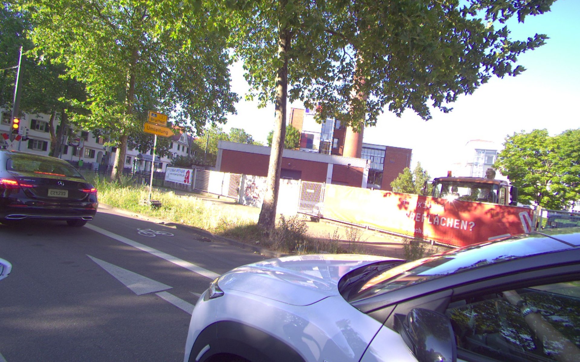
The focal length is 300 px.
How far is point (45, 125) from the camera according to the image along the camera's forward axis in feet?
159

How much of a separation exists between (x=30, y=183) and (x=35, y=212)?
0.50 meters

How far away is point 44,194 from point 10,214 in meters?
0.56

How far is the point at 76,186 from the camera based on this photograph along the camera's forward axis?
584 centimetres

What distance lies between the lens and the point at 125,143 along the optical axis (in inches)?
627

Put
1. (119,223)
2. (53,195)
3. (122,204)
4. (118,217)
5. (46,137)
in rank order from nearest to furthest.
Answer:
(53,195) → (119,223) → (118,217) → (122,204) → (46,137)

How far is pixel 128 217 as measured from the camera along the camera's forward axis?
9454mm

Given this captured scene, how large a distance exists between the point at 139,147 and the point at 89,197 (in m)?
59.6

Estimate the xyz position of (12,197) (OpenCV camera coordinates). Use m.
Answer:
(-4.79, 0.13, 5.12)

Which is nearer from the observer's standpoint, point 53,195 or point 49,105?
point 53,195

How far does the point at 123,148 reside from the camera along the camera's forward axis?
15864 mm

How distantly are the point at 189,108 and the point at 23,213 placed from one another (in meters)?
16.5

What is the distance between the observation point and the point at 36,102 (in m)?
27.7

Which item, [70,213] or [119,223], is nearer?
[70,213]

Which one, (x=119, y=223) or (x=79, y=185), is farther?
(x=119, y=223)

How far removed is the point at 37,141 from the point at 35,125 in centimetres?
258

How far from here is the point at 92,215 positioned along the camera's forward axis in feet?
20.0

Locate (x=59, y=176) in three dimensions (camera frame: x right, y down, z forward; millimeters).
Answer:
(-4622, -249, 5950)

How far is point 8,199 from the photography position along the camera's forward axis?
16.5 ft

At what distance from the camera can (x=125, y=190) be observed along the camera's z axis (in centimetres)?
1294

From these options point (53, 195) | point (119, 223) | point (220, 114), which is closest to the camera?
point (53, 195)

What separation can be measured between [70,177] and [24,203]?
95cm

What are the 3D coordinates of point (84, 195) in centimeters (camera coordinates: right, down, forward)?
(-415, 13, 597)
